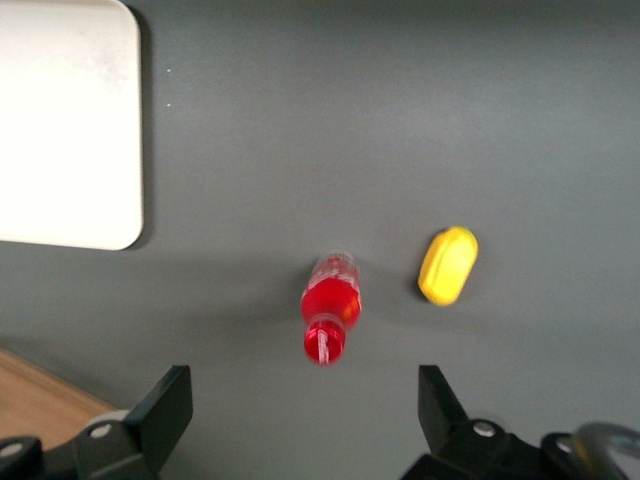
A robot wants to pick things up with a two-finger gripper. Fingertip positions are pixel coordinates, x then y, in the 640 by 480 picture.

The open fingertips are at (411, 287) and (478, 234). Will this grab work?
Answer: Yes

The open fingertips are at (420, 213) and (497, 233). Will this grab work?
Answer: No

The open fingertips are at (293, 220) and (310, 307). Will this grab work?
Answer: No

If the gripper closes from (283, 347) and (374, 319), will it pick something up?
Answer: Yes

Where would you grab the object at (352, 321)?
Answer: [[294, 313], [362, 325]]

